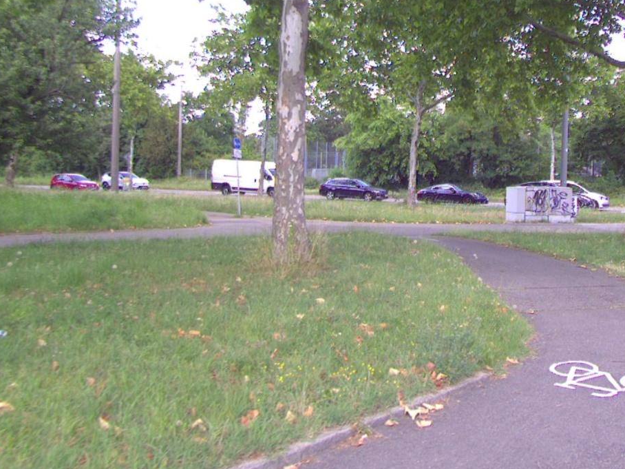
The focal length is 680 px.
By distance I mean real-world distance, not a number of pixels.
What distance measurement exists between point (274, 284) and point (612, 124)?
59.1m

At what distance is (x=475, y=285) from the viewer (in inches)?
322

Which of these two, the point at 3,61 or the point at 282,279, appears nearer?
the point at 282,279

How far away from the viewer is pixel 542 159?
6188 cm

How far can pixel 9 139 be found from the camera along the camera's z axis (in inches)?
841

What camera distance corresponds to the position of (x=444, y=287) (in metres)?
8.02

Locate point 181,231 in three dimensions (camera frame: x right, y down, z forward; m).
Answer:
(-3.23, -0.09, 17.33)

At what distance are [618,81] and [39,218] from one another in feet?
159

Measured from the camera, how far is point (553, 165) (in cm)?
5438

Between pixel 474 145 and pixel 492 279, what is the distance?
160ft

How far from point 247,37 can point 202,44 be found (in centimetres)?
2417

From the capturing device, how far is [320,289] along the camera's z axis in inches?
294

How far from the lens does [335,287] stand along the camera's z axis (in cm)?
761

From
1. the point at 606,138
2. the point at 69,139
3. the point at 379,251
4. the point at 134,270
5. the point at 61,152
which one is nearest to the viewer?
the point at 134,270

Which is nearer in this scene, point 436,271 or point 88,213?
point 436,271

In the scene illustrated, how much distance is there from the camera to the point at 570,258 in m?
12.1

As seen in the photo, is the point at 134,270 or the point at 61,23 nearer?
the point at 134,270

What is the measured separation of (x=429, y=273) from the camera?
922 centimetres

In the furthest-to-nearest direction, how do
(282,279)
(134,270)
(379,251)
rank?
(379,251)
(134,270)
(282,279)

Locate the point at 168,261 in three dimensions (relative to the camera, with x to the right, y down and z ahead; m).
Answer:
(-1.90, 0.33, 9.31)

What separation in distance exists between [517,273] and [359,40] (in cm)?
636

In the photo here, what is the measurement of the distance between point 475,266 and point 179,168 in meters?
72.0

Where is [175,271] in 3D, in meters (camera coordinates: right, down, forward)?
(-1.63, 0.42, 8.39)
